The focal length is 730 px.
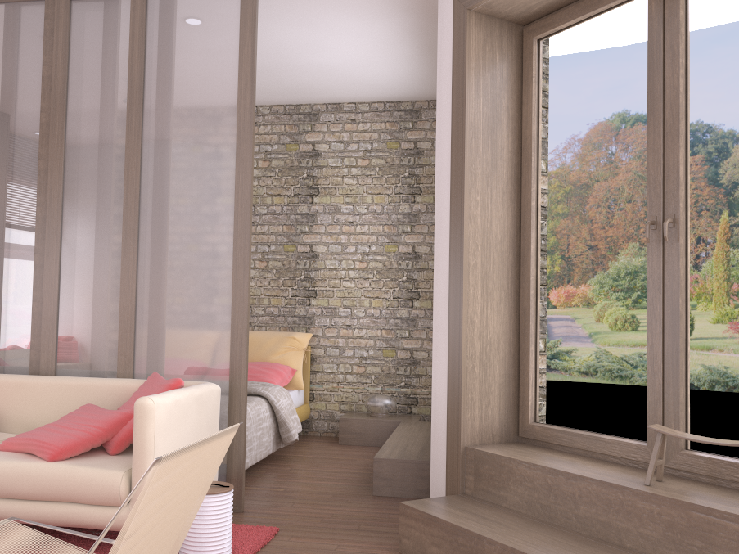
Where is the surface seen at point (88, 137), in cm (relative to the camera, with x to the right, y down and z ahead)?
(-174, -87, 447)

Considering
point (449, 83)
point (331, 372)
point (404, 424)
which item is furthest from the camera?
point (331, 372)

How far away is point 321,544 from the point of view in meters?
3.57

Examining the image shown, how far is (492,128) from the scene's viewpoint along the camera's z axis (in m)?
3.91

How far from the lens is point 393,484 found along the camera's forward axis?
15.1 feet

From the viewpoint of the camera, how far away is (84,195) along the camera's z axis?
14.6 ft

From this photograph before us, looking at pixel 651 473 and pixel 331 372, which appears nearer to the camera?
pixel 651 473

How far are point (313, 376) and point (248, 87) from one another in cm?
343

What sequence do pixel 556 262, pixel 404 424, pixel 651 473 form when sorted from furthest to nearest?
pixel 404 424
pixel 556 262
pixel 651 473

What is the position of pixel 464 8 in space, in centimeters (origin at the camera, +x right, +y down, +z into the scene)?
(50, -142, 387)

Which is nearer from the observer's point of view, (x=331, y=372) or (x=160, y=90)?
(x=160, y=90)

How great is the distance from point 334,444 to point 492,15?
13.0 ft

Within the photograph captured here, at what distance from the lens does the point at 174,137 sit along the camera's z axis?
4.33 m

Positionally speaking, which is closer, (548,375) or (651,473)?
(651,473)

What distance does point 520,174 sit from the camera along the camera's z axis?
3999 mm

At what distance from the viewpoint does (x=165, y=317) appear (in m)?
4.27

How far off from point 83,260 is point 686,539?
3.57 meters

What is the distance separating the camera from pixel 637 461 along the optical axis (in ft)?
10.7

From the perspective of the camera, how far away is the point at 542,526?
3.14 m

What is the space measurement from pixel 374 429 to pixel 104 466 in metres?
3.47

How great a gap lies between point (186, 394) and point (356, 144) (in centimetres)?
408

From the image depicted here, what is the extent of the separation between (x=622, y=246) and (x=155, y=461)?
2.44 meters

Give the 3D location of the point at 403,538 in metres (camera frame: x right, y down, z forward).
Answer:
(0.16, 1.25, 3.46)
